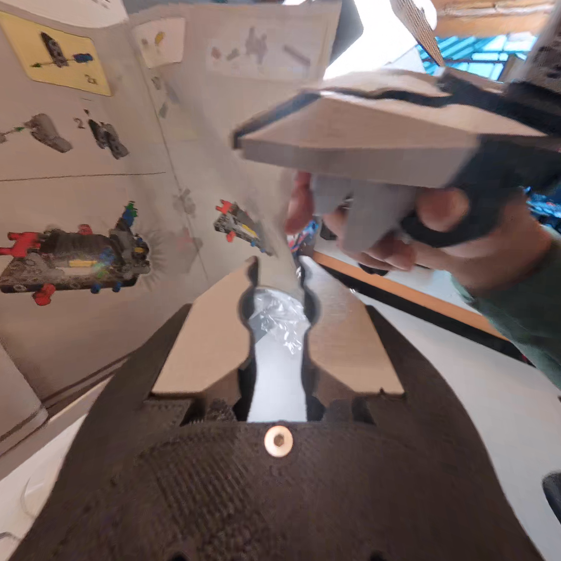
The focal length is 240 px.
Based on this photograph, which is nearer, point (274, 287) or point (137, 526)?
point (137, 526)

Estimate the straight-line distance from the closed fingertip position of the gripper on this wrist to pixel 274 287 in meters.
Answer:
0.023

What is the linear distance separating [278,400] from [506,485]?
29.3 cm

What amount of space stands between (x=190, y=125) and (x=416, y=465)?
19.0cm

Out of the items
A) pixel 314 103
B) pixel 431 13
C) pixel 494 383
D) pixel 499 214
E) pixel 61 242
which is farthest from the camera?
pixel 494 383

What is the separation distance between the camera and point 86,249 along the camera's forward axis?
139 mm

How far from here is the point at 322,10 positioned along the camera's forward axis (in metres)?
0.091

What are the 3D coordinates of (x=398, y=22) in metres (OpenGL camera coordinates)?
(0.116, 0.254, -0.231)

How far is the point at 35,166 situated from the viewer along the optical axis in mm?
121

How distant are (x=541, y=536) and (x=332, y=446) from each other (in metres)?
0.407

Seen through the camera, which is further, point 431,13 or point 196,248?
point 431,13

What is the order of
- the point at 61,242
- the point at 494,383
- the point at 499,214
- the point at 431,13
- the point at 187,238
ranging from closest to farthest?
the point at 499,214, the point at 61,242, the point at 187,238, the point at 431,13, the point at 494,383

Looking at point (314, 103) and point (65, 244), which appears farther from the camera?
point (65, 244)

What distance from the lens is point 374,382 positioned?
66 millimetres

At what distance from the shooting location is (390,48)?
328mm

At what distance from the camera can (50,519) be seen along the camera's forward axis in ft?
0.140

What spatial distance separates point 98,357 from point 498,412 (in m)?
0.541

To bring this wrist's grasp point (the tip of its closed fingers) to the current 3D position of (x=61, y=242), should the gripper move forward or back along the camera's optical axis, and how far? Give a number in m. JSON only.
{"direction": "back", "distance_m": 0.023}

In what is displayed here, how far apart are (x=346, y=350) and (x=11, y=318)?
15.7cm

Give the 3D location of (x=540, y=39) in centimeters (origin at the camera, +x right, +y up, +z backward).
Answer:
(12.2, 11.4, -11.1)

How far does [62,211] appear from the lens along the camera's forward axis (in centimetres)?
13.0

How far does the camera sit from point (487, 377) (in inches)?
17.35

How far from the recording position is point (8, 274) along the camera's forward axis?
113 millimetres

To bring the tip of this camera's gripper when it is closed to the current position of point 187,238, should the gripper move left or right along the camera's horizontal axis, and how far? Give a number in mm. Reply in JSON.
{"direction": "left", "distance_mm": 75}

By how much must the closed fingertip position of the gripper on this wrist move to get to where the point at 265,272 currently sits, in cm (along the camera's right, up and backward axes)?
(-1.0, -0.9, -0.9)

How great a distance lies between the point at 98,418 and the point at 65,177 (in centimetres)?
13.9

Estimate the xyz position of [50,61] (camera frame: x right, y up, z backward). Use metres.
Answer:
(-0.124, 0.118, -0.127)
